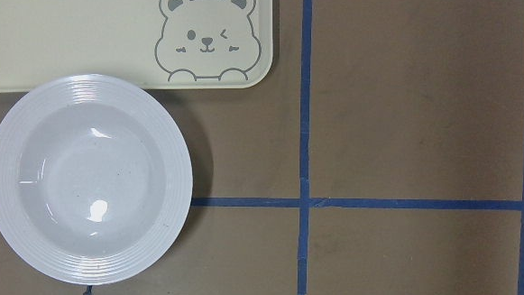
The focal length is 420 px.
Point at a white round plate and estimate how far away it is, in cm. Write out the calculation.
Position in the image: (88, 174)
Opposite edges: (89, 75), (89, 283)
Size in the image = 283 - 75 = 208 px
Real size: about 22.1 cm
Depth = focal length * real size / size in the image = 420 * 22.1 / 208 = 44.6 cm
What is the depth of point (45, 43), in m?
0.46
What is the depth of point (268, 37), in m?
0.45
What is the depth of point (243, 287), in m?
0.47
